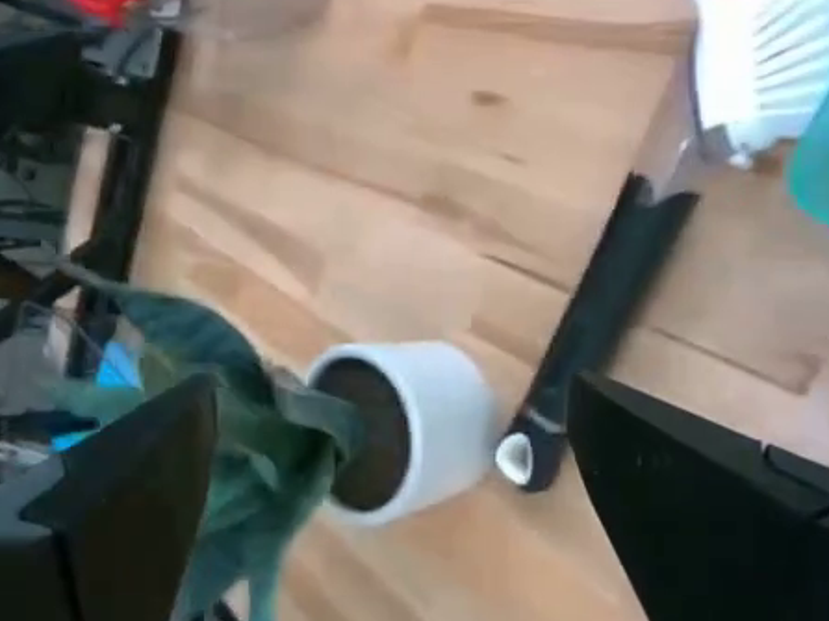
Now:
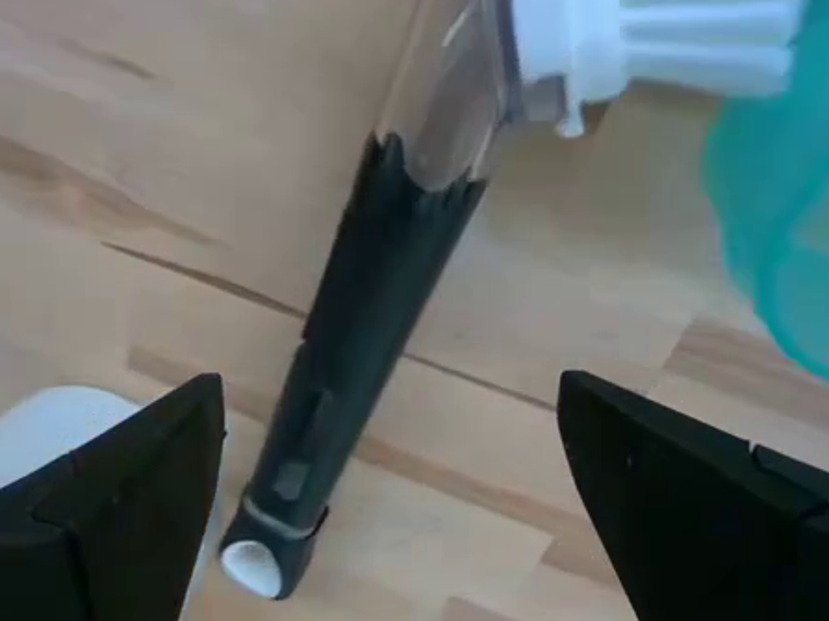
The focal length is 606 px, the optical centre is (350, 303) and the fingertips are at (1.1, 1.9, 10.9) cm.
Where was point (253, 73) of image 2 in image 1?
[576, 159]
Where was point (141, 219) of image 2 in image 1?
[501, 239]
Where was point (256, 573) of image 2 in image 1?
[517, 465]
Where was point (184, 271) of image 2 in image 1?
[519, 270]
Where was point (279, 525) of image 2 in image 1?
[543, 421]
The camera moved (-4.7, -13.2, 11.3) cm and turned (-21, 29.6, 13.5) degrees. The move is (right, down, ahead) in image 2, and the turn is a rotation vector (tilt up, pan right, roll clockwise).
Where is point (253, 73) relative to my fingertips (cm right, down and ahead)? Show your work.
In image 1: (576, 159)
Lens distortion: small
Corrected for the turn = (576, 159) rotated by (21, -29.6, -13.5) degrees = (187, -121)
Disparity in y = -121 - 73 = -194 px
Pixels from centre = -121 - 303 = -424 px
Depth = (focal length * move down - pixels from centre * move ahead) / disparity = (606 * (-13.2) - (-424) * 11.3) / (-194) = (-7999.2 - (-4791.2)) / (-194) = -3208 / (-194) = 16.5 cm
Right of the camera = (x - centre x) * depth / focal length = (253 - 350) * 16.5 / 606 = -2.6 cm
Down from the camera = (y - centre y) * depth / focal length = (73 - 303) * 16.5 / 606 = -6.3 cm
From the fingertips = (right, down, depth) - fingertips = (-2.6, -6.3, 16.5) - (1.1, 1.9, 10.9) = (-3.7, -8.2, 5.6) cm
Would closing now pinch that exact spot? no
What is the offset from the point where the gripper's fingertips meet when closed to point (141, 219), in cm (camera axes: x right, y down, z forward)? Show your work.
In image 1: (501, 239)
Lens distortion: small
Corrected for the turn = (501, 239) rotated by (21, -29.6, -13.5) degrees = (126, -12)
Disparity in y = -12 - 219 = -231 px
Pixels from centre = -12 - 303 = -315 px
Depth = (focal length * move down - pixels from centre * move ahead) / disparity = (606 * (-13.2) - (-315) * 11.3) / (-231) = (-7999.2 - (-3559.5)) / (-231) = -4439.7 / (-231) = 19.2 cm
Right of the camera = (x - centre x) * depth / focal length = (141 - 350) * 19.2 / 606 = -6.6 cm
Down from the camera = (y - centre y) * depth / focal length = (219 - 303) * 19.2 / 606 = -2.7 cm
From the fingertips = (right, down, depth) - fingertips = (-6.6, -2.7, 19.2) - (1.1, 1.9, 10.9) = (-7.7, -4.6, 8.3) cm
Would closing now pinch that exact spot? no
